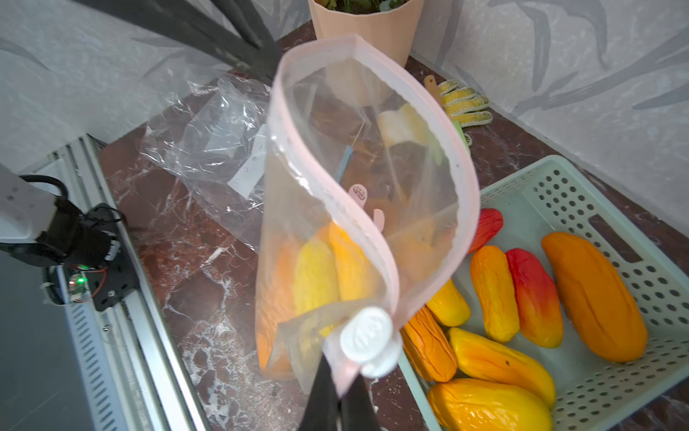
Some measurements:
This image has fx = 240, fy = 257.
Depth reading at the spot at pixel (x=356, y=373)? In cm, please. 7.3 centimetres from the camera.
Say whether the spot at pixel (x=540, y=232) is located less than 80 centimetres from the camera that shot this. Yep
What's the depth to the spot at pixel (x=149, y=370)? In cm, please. Somewhere near 36.7 centimetres.
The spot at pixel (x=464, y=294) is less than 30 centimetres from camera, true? Nope
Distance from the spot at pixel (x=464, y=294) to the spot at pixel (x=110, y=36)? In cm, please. About 81.0 centimetres.
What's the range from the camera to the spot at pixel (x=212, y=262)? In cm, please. About 42.4 centimetres from the camera.
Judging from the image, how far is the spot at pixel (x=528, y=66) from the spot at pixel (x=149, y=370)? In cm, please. 79.7 centimetres or so.
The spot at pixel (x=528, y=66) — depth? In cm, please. Somewhere near 44.3 centimetres.
